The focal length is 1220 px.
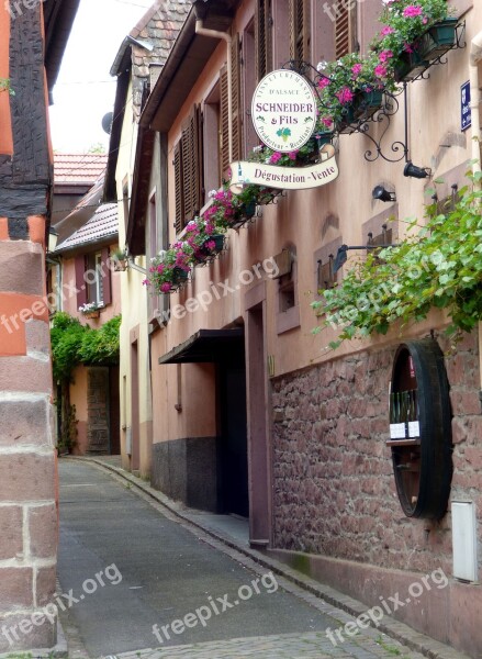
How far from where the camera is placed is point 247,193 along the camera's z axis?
12031 millimetres

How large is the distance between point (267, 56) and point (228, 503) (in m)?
6.95

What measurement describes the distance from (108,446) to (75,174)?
7.86 meters

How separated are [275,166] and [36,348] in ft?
8.57

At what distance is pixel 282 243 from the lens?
12023 millimetres

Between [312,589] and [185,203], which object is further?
[185,203]

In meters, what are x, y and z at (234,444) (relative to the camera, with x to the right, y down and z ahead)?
(-0.09, 1.61, 17.09)

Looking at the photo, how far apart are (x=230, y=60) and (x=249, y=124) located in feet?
4.49

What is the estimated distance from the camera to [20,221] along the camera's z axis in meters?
7.94

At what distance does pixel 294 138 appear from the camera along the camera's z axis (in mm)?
9320

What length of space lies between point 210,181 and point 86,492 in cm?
675

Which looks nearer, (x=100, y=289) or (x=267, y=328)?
(x=267, y=328)

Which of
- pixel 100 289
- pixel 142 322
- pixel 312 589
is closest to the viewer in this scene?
pixel 312 589

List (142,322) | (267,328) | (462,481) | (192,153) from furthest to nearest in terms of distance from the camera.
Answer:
1. (142,322)
2. (192,153)
3. (267,328)
4. (462,481)

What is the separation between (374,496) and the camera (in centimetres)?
920

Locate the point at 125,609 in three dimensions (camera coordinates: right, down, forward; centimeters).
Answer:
(-93, 226, 988)

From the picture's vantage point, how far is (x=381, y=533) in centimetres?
902

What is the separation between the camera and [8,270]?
7848 millimetres

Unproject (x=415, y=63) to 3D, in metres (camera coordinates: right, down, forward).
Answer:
(1.09, -1.67, 7.65)

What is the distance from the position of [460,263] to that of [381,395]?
8.20ft

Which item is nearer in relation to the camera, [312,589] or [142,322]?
[312,589]

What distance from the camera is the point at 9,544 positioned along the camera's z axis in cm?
764

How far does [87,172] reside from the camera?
108 feet
